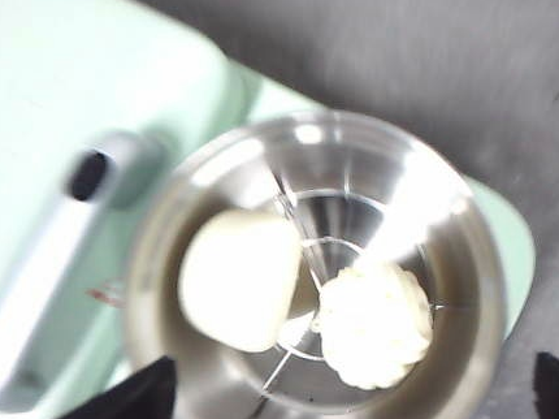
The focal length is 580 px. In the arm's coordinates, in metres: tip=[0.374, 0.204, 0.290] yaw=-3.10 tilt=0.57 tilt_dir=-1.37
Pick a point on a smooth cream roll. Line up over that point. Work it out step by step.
Smooth cream roll: at (239, 280)
Where the gripper would land: (383, 360)
Error right in the image ~ -0.063 m
Error up in the image ~ 0.034 m
Image right, in the arm's axes = (cos(yaw), sin(yaw)) = (cos(-3.10), sin(-3.10)) = (-0.999, -0.042)
Image up, in the arm's axes = (-sin(yaw), cos(yaw)) = (0.042, -0.999)
Move = error right * image right + error up * image up = -0.063 * (-0.999, -0.042) + 0.034 * (0.042, -0.999) = (0.064, -0.031) m
Goal = tip + move = (0.374, 0.204) + (0.064, -0.031) = (0.438, 0.173) m
Distance to move = sqrt(0.064**2 + (-0.031)**2) = 0.071 m
Lined up before the move (within 0.02 m)? 0.071 >= 0.02, so no
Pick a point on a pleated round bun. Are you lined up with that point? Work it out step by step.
Pleated round bun: at (376, 325)
Where the gripper would land: (383, 360)
Error right in the image ~ -0.003 m
Error up in the image ~ 0.015 m
Image right, in the arm's axes = (cos(yaw), sin(yaw)) = (cos(-3.10), sin(-3.10)) = (-0.999, -0.042)
Image up, in the arm's axes = (-sin(yaw), cos(yaw)) = (0.042, -0.999)
Move = error right * image right + error up * image up = -0.003 * (-0.999, -0.042) + 0.015 * (0.042, -0.999) = (0.004, -0.015) m
Goal = tip + move = (0.374, 0.204) + (0.004, -0.015) = (0.378, 0.189) m
Distance to move = sqrt(0.004**2 + (-0.015)**2) = 0.016 m
Lined up (within 0.02 m)? 0.016 < 0.02, so yes
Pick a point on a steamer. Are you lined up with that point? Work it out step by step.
Steamer: at (319, 307)
Where the gripper would land: (383, 360)
Error right in the image ~ -0.032 m
Error up in the image ~ 0.023 m
Image right, in the arm's axes = (cos(yaw), sin(yaw)) = (cos(-3.10), sin(-3.10)) = (-0.999, -0.042)
Image up, in the arm's axes = (-sin(yaw), cos(yaw)) = (0.042, -0.999)
Move = error right * image right + error up * image up = -0.032 * (-0.999, -0.042) + 0.023 * (0.042, -0.999) = (0.033, -0.022) m
Goal = tip + move = (0.374, 0.204) + (0.033, -0.022) = (0.407, 0.182) m
Distance to move = sqrt(0.033**2 + (-0.022)**2) = 0.040 m
Lined up (within 0.02 m)? 0.040 >= 0.02, so no
